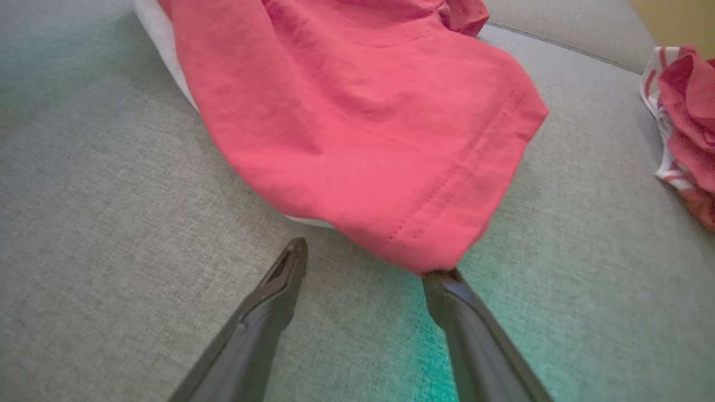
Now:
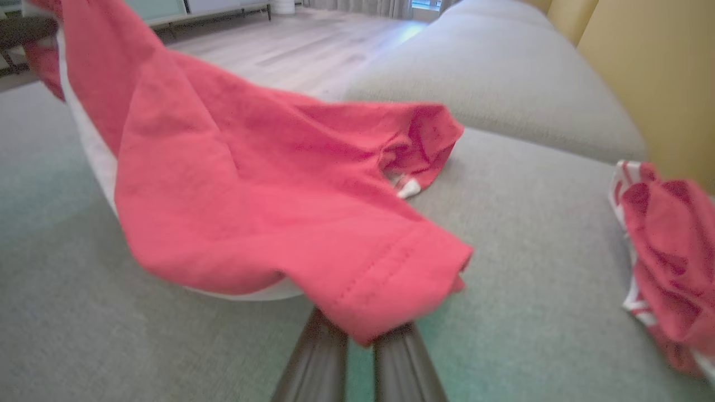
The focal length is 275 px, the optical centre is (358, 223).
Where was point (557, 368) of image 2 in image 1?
[594, 218]
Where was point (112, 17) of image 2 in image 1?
out of view
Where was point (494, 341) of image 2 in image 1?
[531, 192]
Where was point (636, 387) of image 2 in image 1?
[670, 240]
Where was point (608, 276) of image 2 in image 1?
[641, 151]
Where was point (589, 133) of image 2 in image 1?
[612, 49]
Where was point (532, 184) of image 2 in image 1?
[563, 71]
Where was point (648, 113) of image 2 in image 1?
[670, 39]
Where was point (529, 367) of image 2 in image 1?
[567, 215]
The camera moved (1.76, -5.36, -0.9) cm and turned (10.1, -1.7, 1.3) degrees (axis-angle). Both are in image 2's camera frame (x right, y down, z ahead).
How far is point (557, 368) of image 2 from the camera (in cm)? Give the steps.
Same point in image 1: (594, 218)
Lens distortion: small
Corrected for the turn = (594, 218) rotated by (-10.1, 1.7, -1.3) degrees = (612, 262)
Parallax in y = 262 - 368 = -106 px
Pixels from centre = 262 - 223 = 39 px
Depth = (focal length × move down - pixels from centre × move ahead) / parallax = (275 × (-5.36) - 39 × (-0.9)) / (-106) = (-1474 - (-35.1)) / (-106) = -1438.9 / (-106) = 13.6 cm
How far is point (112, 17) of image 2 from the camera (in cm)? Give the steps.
Same point in image 1: out of view, so can't triangulate
Depth ≈ 14.7 cm
